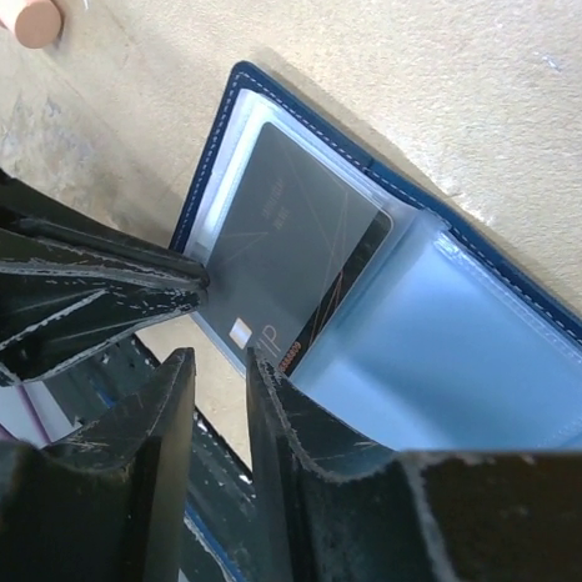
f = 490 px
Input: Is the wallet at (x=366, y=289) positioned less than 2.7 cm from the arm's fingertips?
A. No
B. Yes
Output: A
